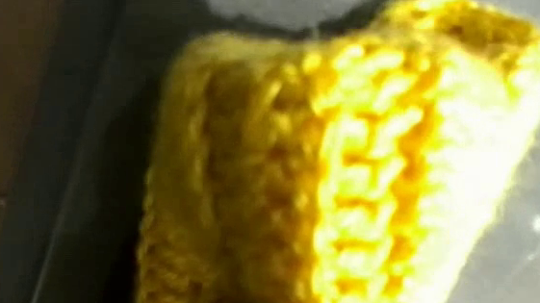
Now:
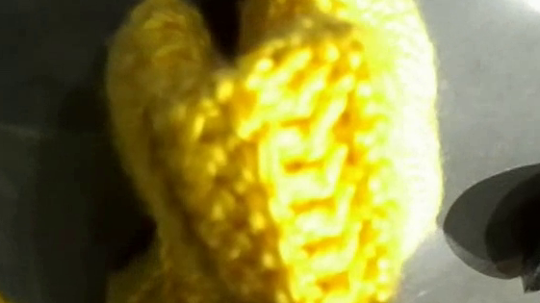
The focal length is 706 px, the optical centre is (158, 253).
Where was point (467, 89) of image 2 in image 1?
out of view
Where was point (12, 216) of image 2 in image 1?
out of view
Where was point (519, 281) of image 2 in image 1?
out of view
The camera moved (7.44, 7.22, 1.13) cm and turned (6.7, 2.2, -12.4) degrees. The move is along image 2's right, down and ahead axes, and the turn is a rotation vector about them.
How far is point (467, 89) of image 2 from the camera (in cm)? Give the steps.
Match in image 1: out of view, so can't triangulate
Estimated depth: about 26.5 cm
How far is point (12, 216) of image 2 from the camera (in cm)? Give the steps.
Match in image 1: out of view, so can't triangulate
Estimated depth: about 23.2 cm
